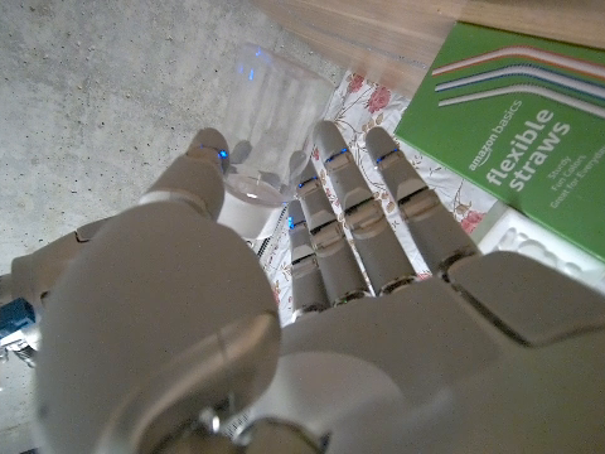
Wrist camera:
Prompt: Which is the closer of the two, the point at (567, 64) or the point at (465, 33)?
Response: The point at (567, 64)

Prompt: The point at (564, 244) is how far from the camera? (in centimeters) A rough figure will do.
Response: Around 15 centimetres

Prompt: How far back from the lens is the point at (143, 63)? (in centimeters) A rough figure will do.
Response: Around 59 centimetres

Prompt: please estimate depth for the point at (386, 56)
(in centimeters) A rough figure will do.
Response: Around 38 centimetres

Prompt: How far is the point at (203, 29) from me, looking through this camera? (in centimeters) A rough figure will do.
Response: Around 61 centimetres

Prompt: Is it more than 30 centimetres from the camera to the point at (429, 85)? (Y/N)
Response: N

